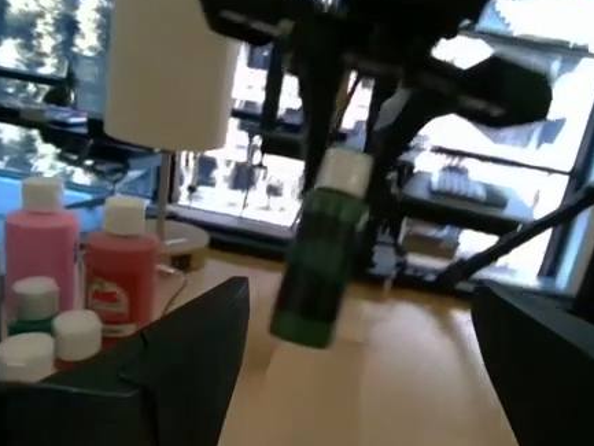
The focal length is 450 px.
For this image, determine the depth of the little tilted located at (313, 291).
18.4 centimetres.

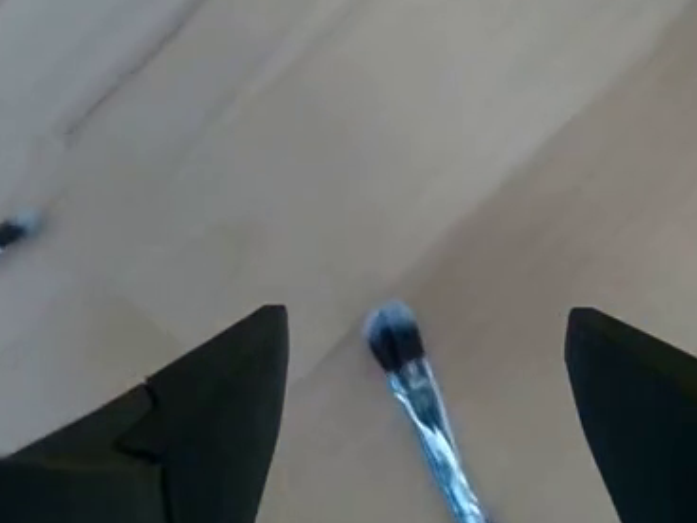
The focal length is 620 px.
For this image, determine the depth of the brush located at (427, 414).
13.2 centimetres.

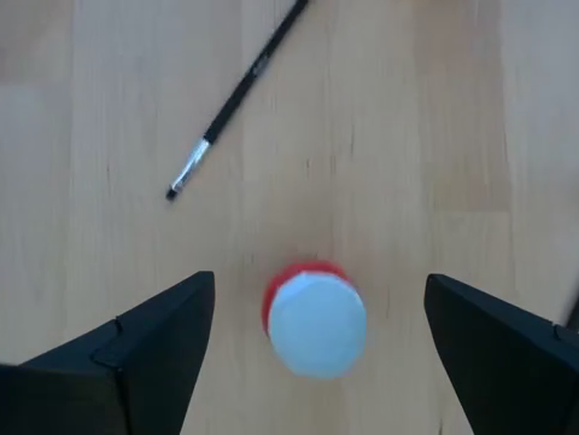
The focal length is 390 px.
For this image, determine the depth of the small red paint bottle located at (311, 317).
10.4 centimetres.

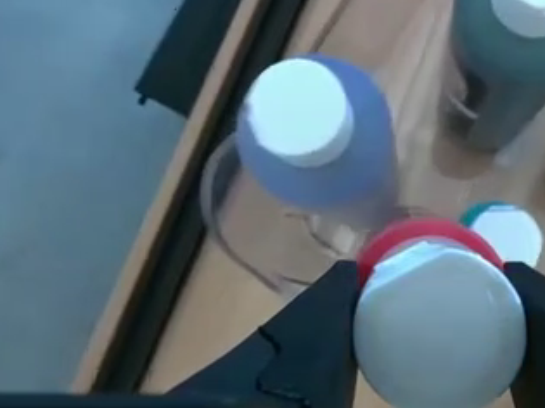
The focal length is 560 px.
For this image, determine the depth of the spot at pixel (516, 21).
15.1 centimetres.

